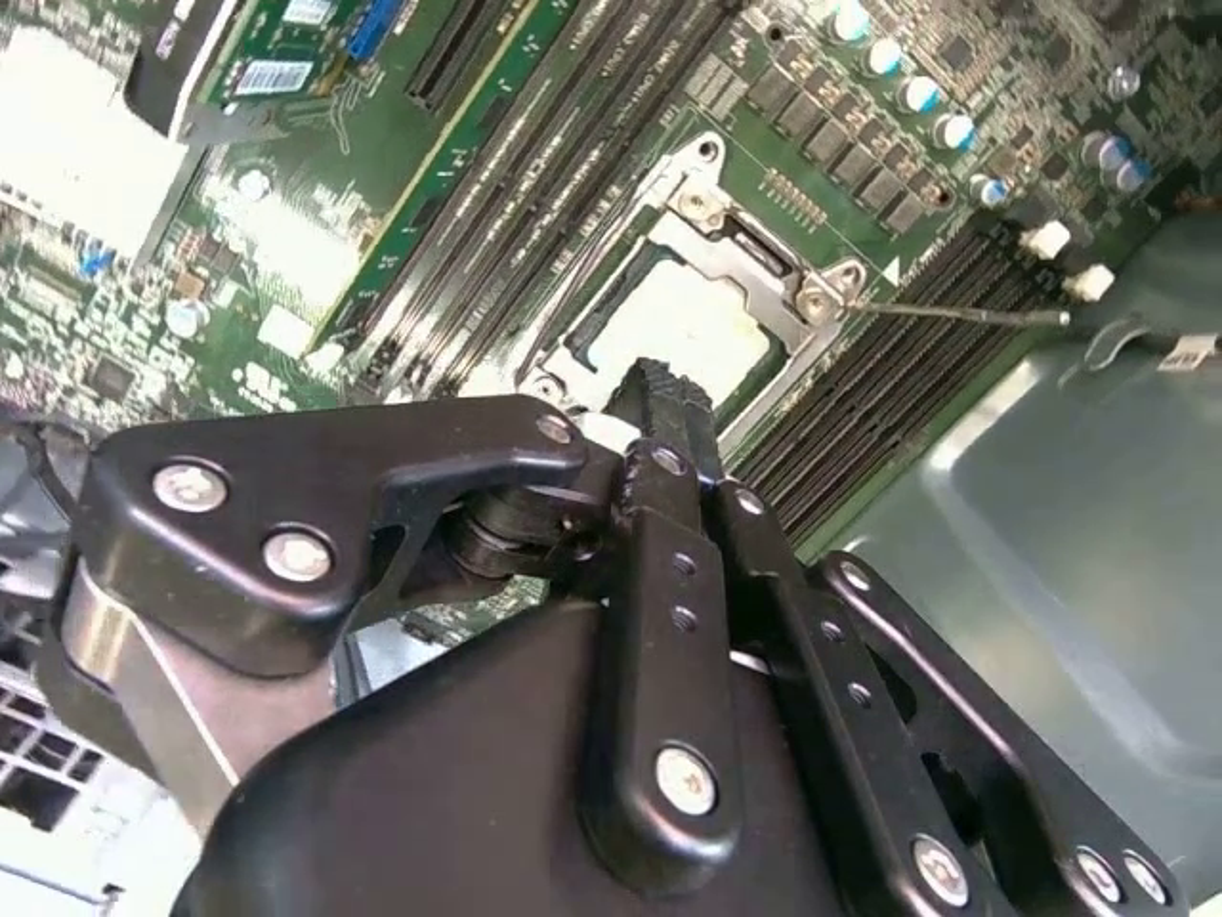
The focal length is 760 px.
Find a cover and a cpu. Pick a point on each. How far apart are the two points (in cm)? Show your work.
Cover: at (755, 258), depth ≈ 21.4 cm
Cpu: at (686, 325), depth ≈ 22.0 cm
Gap in the image plane ≈ 2.6 cm
Depth gap = 22.0 − 21.4 = 0.6 cm
Total distance = √(gap in the image plane² + depth gap²) = √(2.6² + 0.6²) = 2.7 cm
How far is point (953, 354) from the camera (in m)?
0.23
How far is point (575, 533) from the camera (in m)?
0.11
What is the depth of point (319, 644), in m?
0.07
